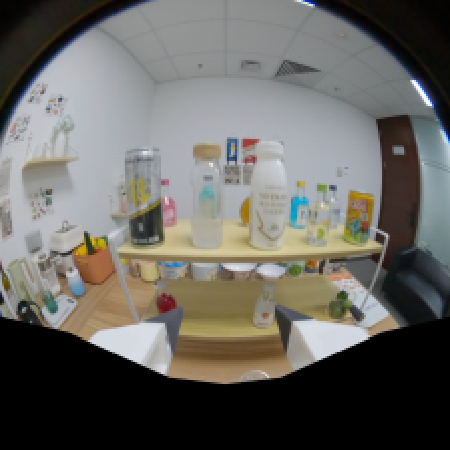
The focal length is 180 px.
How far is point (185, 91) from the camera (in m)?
1.688
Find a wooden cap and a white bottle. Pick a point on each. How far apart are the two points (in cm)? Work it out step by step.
Wooden cap: at (207, 149), depth: about 21.4 cm
White bottle: at (268, 195), depth: about 22.0 cm
Gap across the image: about 9.9 cm
Depth gap = 22.0 - 21.4 = 0.6 cm
Straight-line distance = sqrt(gap across the image^2 + depth gap^2) = sqrt(9.9^2 + 0.6^2) = 9.9 cm
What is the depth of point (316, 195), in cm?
204.2
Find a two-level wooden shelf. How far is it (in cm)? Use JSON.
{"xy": [236, 248], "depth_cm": 25.1}
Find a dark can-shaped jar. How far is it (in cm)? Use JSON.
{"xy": [145, 197], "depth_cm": 22.0}
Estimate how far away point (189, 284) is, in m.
0.442
